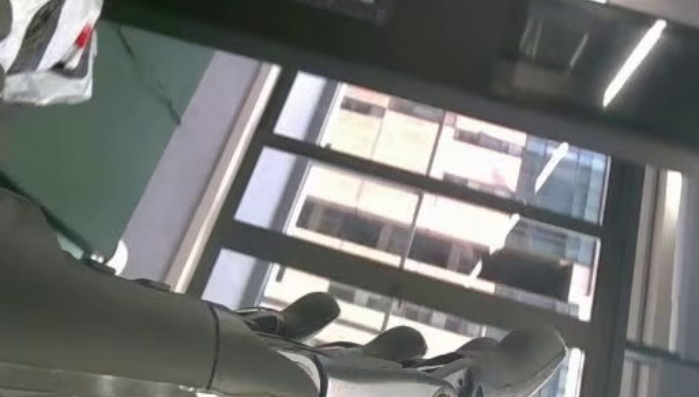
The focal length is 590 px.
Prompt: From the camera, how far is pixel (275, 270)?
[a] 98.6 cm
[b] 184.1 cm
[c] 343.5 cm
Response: [c]

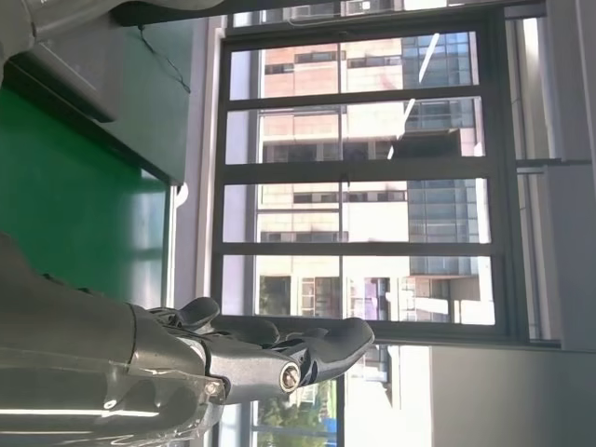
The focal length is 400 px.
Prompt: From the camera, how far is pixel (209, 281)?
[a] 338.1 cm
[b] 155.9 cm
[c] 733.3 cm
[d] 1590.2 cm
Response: [a]

